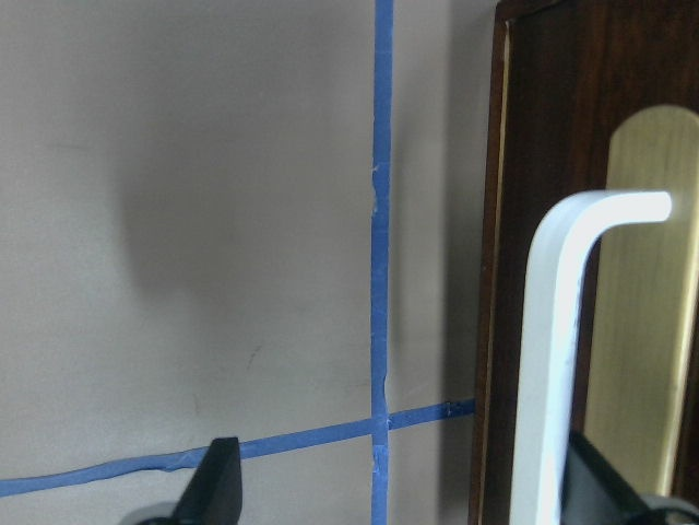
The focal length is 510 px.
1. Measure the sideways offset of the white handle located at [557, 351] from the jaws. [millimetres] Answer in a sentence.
Lining my fingers up with the white handle located at [557, 351] takes a sideways move of 47 millimetres to the right.
